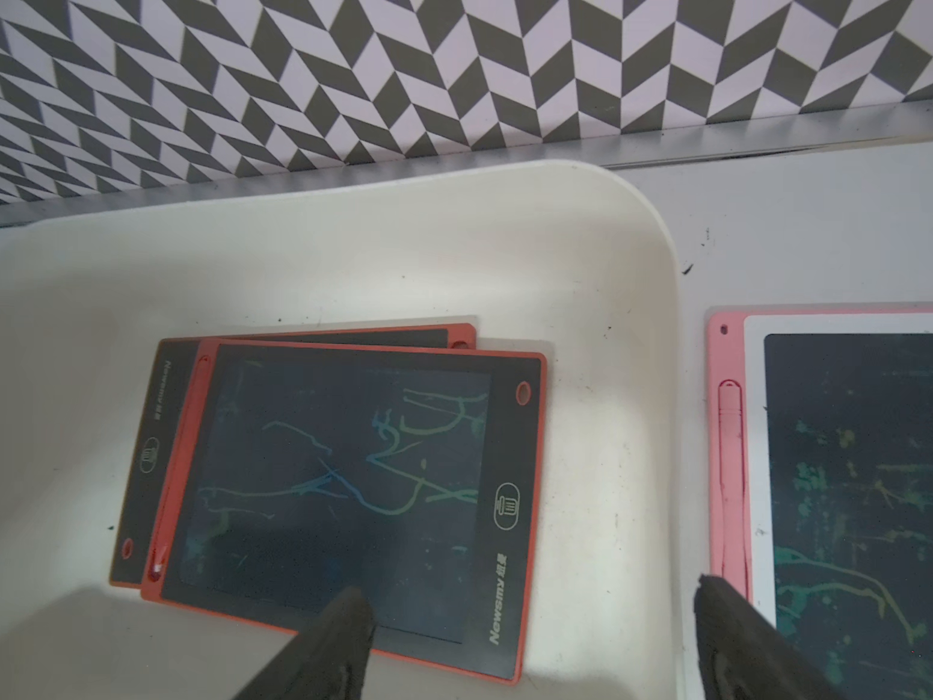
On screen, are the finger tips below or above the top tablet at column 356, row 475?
In the picture, the finger tips are below the top tablet at column 356, row 475.
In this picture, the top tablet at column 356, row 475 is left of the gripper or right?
To line up with the top tablet at column 356, row 475, the gripper must shift left.
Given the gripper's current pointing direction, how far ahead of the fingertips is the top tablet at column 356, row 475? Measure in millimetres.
Depth-wise, along the approach, the top tablet at column 356, row 475 lies in front of the fingers by 107 mm.
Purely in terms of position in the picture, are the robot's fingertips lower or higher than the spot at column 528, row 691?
The robot's fingertips are higher in the picture.
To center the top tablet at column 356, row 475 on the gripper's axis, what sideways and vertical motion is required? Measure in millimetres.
The in-plane displacement from the gripper axis to the top tablet at column 356, row 475 amounts to 76 mm left and 54 mm down.
